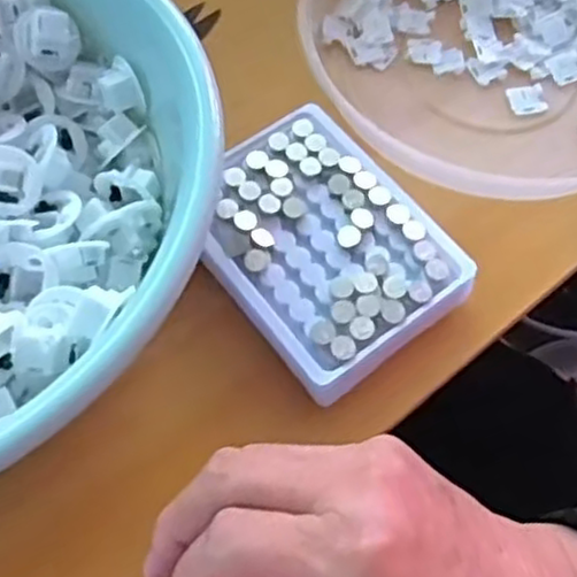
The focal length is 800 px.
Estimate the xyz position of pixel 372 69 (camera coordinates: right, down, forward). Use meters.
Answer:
(0.055, -0.142, 0.504)

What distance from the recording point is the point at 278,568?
0.243m

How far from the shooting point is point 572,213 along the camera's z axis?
1.547ft

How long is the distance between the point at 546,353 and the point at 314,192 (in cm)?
65.7

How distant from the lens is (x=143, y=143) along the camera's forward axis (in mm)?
422

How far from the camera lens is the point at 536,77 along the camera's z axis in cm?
50.2

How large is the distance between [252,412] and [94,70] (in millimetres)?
201

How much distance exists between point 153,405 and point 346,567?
0.191 meters

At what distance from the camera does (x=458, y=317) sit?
1.422 ft

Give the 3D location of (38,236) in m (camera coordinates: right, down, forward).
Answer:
(-0.118, -0.025, 0.377)

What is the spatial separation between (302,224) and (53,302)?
134mm

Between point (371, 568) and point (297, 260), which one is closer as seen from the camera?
point (371, 568)

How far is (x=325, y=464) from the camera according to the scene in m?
0.265

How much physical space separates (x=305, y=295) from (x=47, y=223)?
13.0cm

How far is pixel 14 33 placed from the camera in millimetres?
413

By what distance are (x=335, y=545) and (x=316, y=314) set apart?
164 millimetres

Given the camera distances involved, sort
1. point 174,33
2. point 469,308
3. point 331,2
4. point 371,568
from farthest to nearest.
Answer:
1. point 331,2
2. point 469,308
3. point 174,33
4. point 371,568

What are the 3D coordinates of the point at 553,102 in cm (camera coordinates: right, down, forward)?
(16.9, -11.9, 49.7)

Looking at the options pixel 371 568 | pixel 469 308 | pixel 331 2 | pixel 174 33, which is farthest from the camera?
pixel 331 2

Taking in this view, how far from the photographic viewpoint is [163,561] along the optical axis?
0.276 meters

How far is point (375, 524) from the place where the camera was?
0.807ft

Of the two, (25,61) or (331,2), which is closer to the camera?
(25,61)

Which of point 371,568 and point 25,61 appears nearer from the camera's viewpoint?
point 371,568
